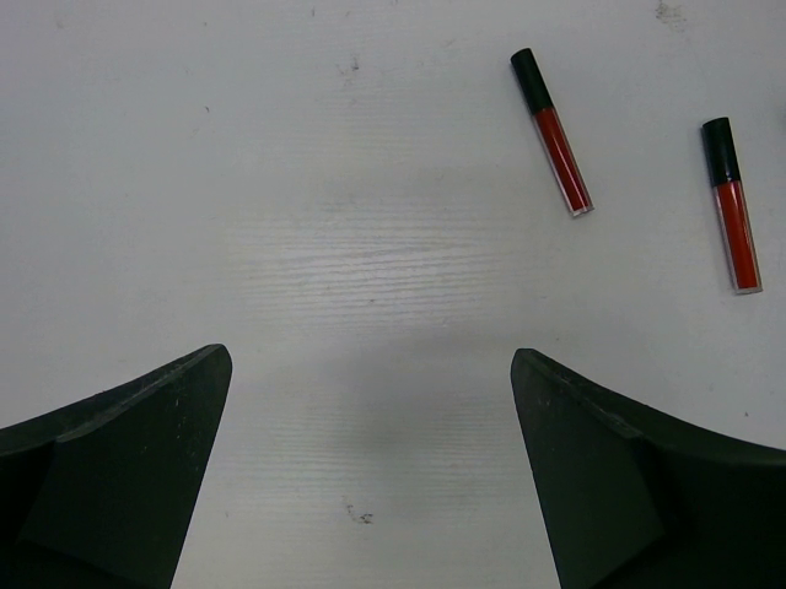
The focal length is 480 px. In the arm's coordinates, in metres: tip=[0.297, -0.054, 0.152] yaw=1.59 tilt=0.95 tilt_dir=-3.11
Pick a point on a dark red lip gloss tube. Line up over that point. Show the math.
Dark red lip gloss tube: pixel (525, 66)
Where the gripper would land: (382, 346)
Error right in the picture ≈ 0.082 m
Error up in the picture ≈ 0.164 m
Picture right, in the arm's axes = (cos(yaw), sin(yaw)) = (cos(1.59), sin(1.59)) = (-0.019, 1.000)
Picture up, in the arm's axes = (-sin(yaw), cos(yaw)) = (-1.000, -0.019)
Move = error right × picture right + error up × picture up = 0.082 × (-0.019, 1.000) + 0.164 × (-1.000, -0.019) = (-0.166, 0.079) m
Goal = tip + move = (0.297, -0.054) + (-0.166, 0.079) = (0.131, 0.025) m
Length of the move = √((-0.166)² + 0.079²) = 0.184 m
Lined up before moving (within 0.02 m)? 0.184 ≥ 0.02, so no
